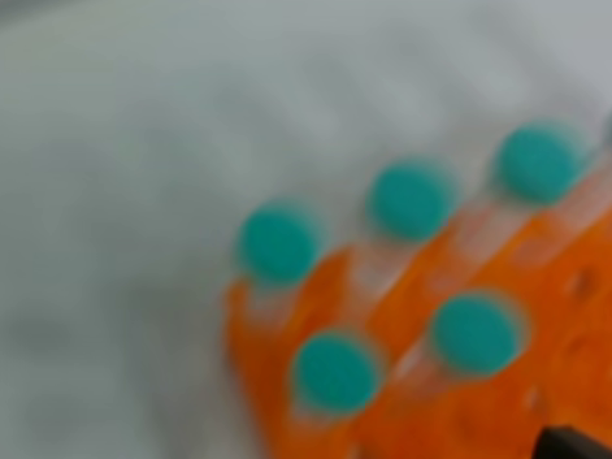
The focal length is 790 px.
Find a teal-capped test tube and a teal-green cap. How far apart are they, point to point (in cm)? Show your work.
Teal-capped test tube: at (281, 237), depth: about 21.8 cm
Teal-green cap: at (477, 330), depth: about 18.8 cm
Offset across the image: about 5.0 cm
Depth offset = 21.8 - 18.8 = 3.0 cm
Total distance = sqrt(offset across the image^2 + depth offset^2) = sqrt(5.0^2 + 3.0^2) = 5.8 cm
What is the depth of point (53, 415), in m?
0.269
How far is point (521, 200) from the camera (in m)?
0.225
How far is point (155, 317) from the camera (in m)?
0.281
